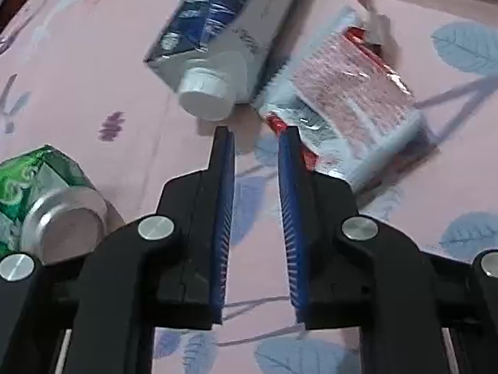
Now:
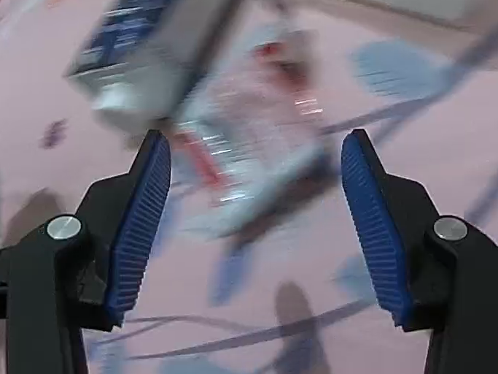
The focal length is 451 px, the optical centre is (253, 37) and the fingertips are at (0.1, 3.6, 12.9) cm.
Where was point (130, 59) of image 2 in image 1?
[209, 44]
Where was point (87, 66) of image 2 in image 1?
[165, 51]
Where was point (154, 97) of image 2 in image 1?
[235, 81]
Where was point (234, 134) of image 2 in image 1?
[321, 114]
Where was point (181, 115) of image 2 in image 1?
[263, 99]
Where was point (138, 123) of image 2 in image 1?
[220, 108]
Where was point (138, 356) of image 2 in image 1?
[229, 341]
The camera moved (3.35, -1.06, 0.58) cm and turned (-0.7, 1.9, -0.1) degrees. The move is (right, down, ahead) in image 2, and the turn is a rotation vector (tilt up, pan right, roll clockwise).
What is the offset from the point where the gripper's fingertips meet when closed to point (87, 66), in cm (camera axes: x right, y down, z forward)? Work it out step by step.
In image 1: (165, 51)
Lens distortion: too large to triangulate
Depth ≈ 22.0 cm
Right of the camera ≈ -8.5 cm
Down from the camera ≈ 1.5 cm
Offset = (right, down, depth) - fingertips = (-8.5, 1.5, 22.0) - (0.1, 3.6, 12.9) = (-8.6, -2.1, 9.1) cm
Would closing now pinch that exact spot? no
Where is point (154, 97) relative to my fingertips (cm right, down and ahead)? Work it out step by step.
In image 1: (235, 81)
Lens distortion: small
Corrected for the turn = (235, 81) rotated by (0.7, -1.9, 0.1) degrees = (220, 75)
Disparity in x = 220 - 154 = 66 px
Pixels from centre = 220 - 253 = -33 px
Depth = (focal length * move right - pixels from centre * move ahead) / disparity = (451 * 3.35 - (-33) * 0.58) / 66 = (1510.85 - (-19.14)) / 66 = 1529.99 / 66 = 23.2 cm
Right of the camera ≈ -5.2 cm
Down from the camera ≈ 3.2 cm
Offset = (right, down, depth) - fingertips = (-5.2, 3.2, 23.2) - (0.1, 3.6, 12.9) = (-5.3, -0.4, 10.3) cm
Would closing now pinch that exact spot? no
